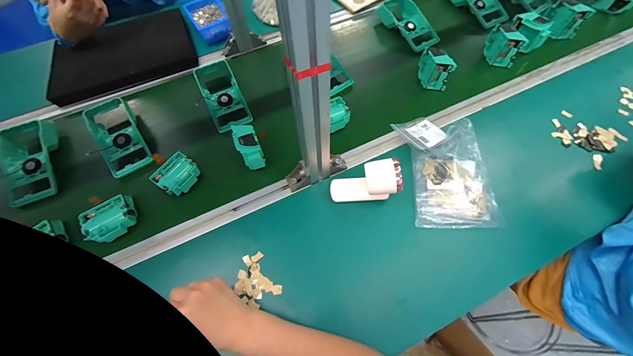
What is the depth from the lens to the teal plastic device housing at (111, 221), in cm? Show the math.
Opposite edges: (82, 234), (135, 207)
True span across the view ~ 11.0 cm
Apparent span = sqrt((135 - 82)**2 + (234 - 207)**2) = 59 px
Focal length ~ 270 px
Distance = focal length * true span / apparent span = 270 * 11.0 / 59 = 50.3 cm
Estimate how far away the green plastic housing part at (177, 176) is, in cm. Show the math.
Opposite edges: (191, 159), (163, 191)
True span across the view ~ 8.4 cm
Apparent span = sqrt((191 - 163)**2 + (191 - 159)**2) = 43 px
Distance = focal length * true span / apparent span = 270 * 8.4 / 43 = 52.7 cm
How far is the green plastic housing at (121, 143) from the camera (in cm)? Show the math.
Opposite edges: (101, 103), (135, 171)
True span across the view ~ 16.8 cm
Apparent span = sqrt((135 - 101)**2 + (171 - 103)**2) = 76 px
Distance = focal length * true span / apparent span = 270 * 16.8 / 76 = 59.7 cm
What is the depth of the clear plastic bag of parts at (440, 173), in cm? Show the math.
Opposite edges: (424, 117), (451, 228)
True span across the view ~ 21.4 cm
Apparent span = sqrt((451 - 424)**2 + (228 - 117)**2) = 114 px
Distance = focal length * true span / apparent span = 270 * 21.4 / 114 = 50.7 cm
